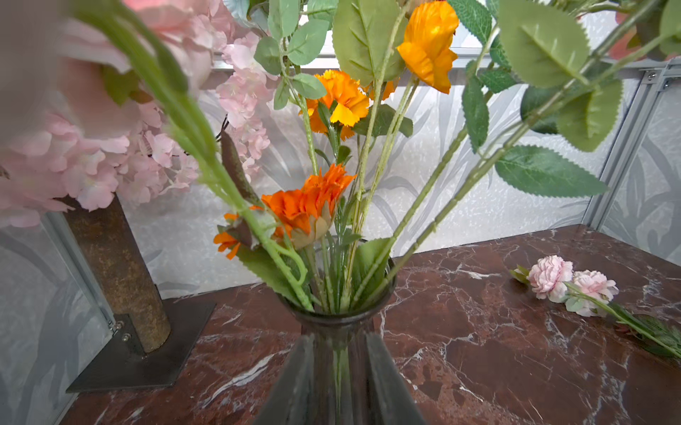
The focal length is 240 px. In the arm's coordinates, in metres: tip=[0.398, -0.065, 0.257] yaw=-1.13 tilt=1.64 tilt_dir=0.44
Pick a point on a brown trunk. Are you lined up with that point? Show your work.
Brown trunk: at (118, 272)
Going straight down, the gripper lands: below the image
Offset right in the image ≈ -0.290 m
Offset up in the image ≈ 0.187 m
Image right, in the arm's axes = (cos(yaw), sin(yaw)) = (cos(-1.13), sin(-1.13)) = (0.427, -0.904)
Image up, in the arm's axes = (-sin(yaw), cos(yaw)) = (0.904, 0.427)
Move = offset right × image right + offset up × image up = -0.290 × (0.427, -0.904) + 0.187 × (0.904, 0.427) = (0.045, 0.342) m
Goal = tip + move = (0.398, -0.065) + (0.045, 0.342) = (0.443, 0.277) m
Length of the move = √(0.045² + 0.342²) = 0.345 m
Lined up (within 0.02 m)? 0.345 ≥ 0.02, so no
